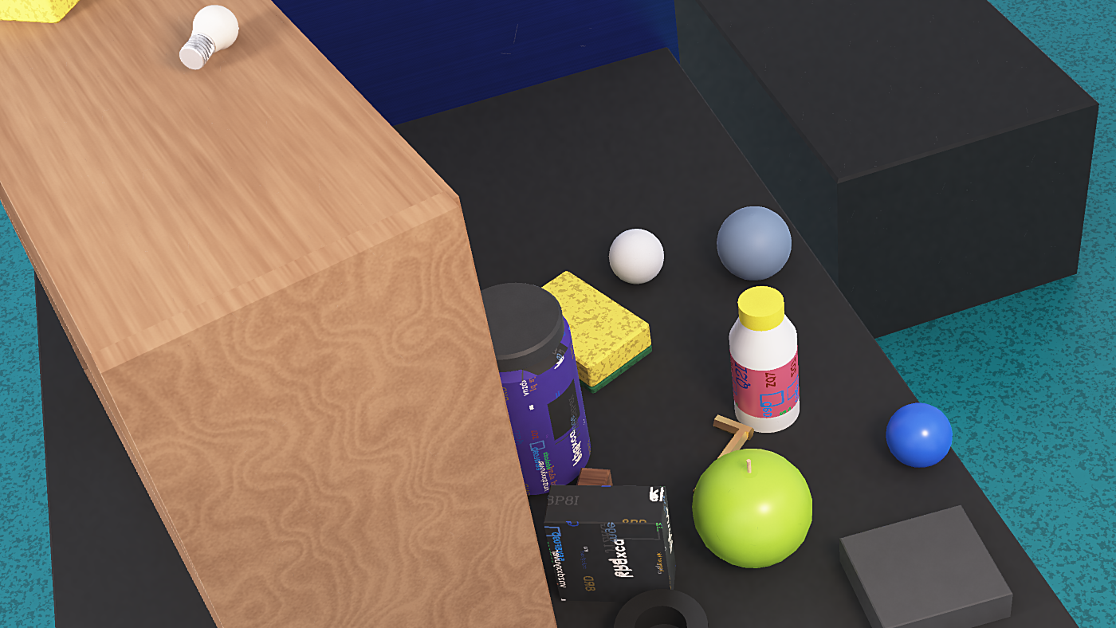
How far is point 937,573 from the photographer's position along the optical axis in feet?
2.970

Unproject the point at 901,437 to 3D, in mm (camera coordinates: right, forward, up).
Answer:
(224, 976, -81)

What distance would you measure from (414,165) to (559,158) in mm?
629

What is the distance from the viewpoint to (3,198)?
1.030 metres

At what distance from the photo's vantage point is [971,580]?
0.898 m

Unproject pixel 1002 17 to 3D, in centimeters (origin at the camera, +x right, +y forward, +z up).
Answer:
(62.9, 211.8, 42.0)

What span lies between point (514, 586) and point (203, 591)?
265 mm

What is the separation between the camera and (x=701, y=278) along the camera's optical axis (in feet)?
3.827

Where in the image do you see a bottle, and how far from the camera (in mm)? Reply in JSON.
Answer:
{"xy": [764, 362], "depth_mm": 993}

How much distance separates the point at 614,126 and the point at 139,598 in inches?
23.07

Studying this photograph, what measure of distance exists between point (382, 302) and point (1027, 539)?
1.361 m

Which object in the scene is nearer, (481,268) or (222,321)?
(222,321)

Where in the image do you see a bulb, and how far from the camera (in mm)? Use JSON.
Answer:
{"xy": [209, 35], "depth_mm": 763}

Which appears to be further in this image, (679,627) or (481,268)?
(481,268)

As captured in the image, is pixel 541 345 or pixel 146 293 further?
pixel 541 345

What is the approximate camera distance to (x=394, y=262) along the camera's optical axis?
2.149ft

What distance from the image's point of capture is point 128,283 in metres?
0.649

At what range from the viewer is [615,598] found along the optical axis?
94.8cm

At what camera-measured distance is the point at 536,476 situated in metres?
1.006
